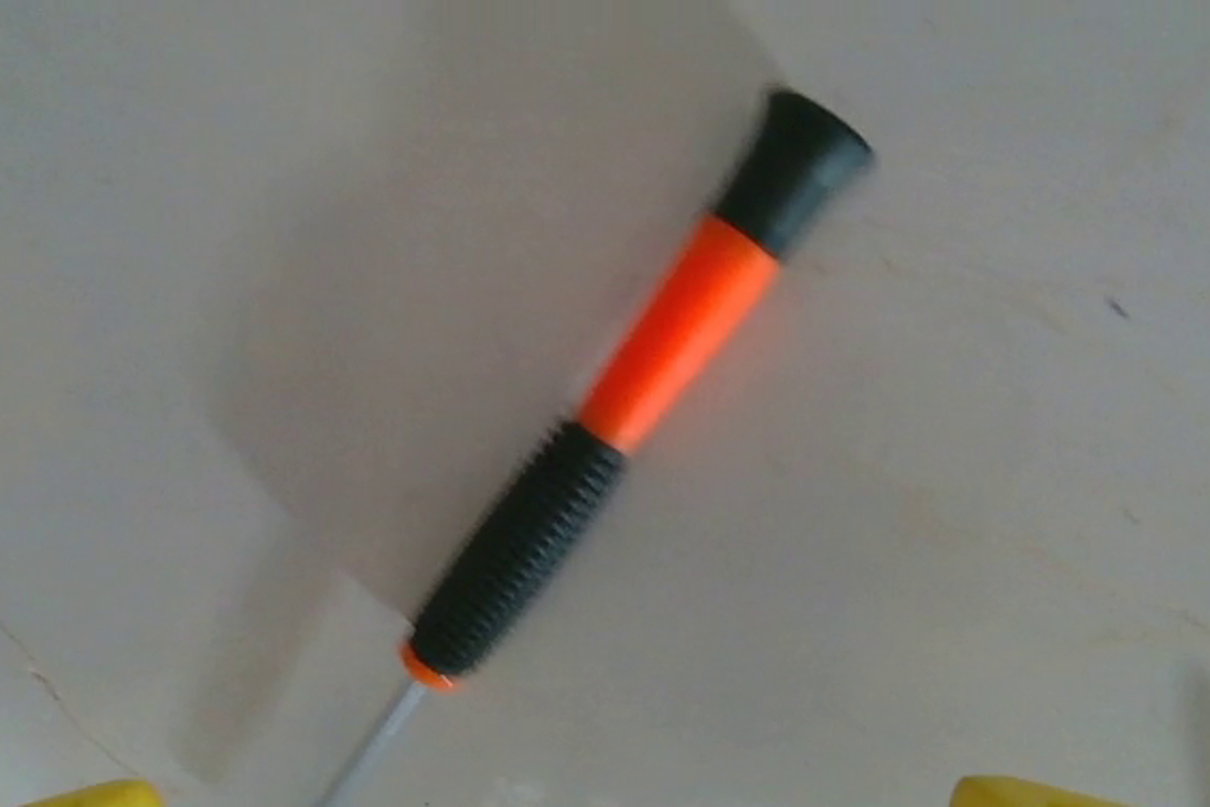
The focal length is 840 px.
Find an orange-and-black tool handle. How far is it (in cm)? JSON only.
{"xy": [803, 154], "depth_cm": 10.0}
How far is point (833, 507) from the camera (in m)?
0.119
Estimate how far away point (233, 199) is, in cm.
12.6
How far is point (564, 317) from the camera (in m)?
0.120
